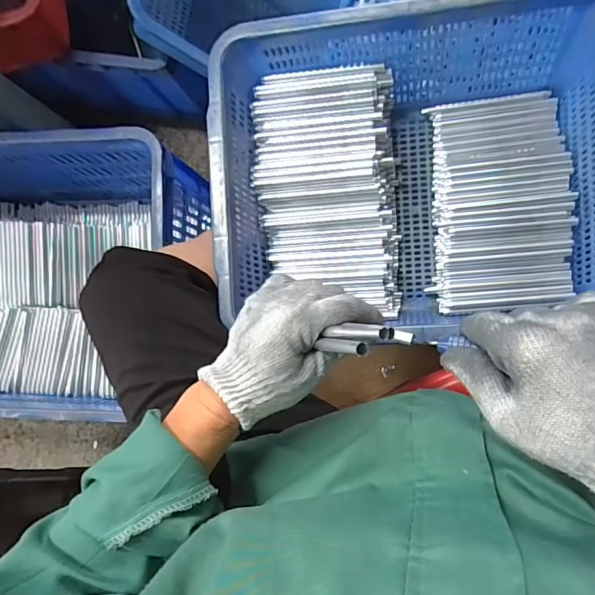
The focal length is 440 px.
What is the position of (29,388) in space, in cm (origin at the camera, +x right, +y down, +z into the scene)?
(-46.3, 16.8, 82.2)

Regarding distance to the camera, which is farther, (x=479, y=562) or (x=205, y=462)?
(x=205, y=462)

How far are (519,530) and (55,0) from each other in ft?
3.150

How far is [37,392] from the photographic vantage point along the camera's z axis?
81.6 centimetres

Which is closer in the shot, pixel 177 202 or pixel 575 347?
pixel 575 347

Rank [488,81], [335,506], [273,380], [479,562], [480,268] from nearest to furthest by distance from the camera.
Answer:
[479,562], [335,506], [273,380], [480,268], [488,81]

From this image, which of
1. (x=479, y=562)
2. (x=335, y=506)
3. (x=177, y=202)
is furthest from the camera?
(x=177, y=202)

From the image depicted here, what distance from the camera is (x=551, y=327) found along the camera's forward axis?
0.209m

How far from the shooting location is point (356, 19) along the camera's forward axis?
1.663 feet

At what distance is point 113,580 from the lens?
0.893ft

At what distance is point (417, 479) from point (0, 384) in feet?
2.665

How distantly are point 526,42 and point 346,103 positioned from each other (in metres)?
0.221

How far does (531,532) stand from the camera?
221mm

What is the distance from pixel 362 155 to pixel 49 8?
1.914 feet

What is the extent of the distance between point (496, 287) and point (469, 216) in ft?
0.298

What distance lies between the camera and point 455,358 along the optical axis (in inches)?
10.34

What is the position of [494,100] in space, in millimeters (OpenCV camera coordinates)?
(253, -244, 561)

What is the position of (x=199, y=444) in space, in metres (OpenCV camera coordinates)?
(-0.066, 0.104, 0.304)

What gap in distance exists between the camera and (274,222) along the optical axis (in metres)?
0.565

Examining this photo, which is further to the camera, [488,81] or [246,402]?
[488,81]

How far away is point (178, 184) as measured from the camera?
0.737 m

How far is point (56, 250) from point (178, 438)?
687mm

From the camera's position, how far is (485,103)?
1.850 ft
